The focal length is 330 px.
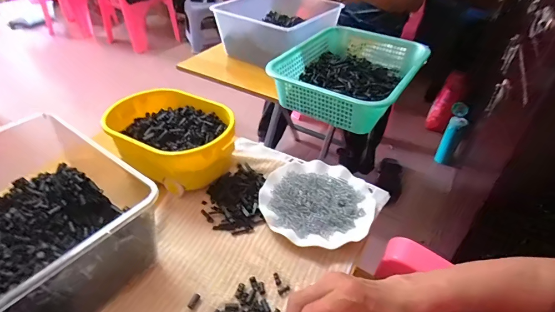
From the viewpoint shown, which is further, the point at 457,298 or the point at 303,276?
the point at 303,276

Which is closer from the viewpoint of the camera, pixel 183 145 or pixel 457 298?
pixel 457 298

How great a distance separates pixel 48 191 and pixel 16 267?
0.455 ft

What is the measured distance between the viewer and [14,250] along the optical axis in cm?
41.2

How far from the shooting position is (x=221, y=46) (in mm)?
1021

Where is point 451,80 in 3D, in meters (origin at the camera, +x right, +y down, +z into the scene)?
(0.878, -0.379, 1.678)

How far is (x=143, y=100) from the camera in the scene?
648 mm

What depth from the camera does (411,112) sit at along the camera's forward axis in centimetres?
176.2

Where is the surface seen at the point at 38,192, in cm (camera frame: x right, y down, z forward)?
(-35.9, 5.5, 49.9)

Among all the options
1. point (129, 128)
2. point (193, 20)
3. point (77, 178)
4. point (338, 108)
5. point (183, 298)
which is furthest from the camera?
point (193, 20)

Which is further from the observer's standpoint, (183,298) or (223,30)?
(223,30)

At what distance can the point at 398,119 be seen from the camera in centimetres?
167.3

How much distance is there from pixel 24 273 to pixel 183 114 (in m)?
0.35

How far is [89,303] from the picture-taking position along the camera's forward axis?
404mm

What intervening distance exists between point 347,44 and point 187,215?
71.8 centimetres

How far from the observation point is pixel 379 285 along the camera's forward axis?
0.35 meters

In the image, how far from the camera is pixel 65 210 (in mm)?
483

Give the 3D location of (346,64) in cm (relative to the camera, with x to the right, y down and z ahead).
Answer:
(17.9, -23.8, 86.8)

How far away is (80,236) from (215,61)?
70.9 cm

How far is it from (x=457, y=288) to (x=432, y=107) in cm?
149.5

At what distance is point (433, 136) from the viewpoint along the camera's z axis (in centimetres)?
164.4

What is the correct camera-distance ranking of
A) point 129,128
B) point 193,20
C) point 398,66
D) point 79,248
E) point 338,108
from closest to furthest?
1. point 79,248
2. point 129,128
3. point 338,108
4. point 398,66
5. point 193,20

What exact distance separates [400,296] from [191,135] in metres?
0.40
